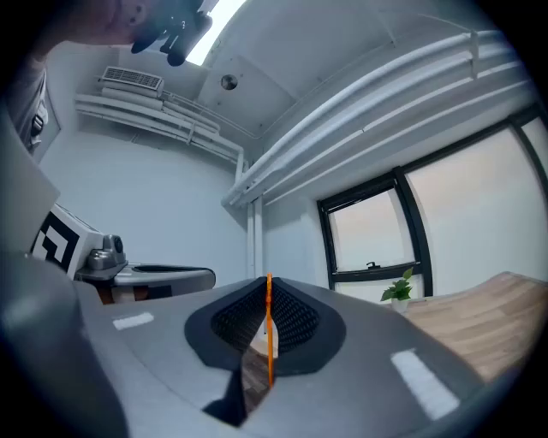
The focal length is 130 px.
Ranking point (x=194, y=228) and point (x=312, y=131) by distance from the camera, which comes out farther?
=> Point (x=194, y=228)
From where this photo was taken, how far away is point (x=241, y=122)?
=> 178 centimeters
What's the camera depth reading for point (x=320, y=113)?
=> 68 centimeters
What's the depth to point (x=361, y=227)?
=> 113 centimeters
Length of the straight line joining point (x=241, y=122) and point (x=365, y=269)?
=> 257 centimeters
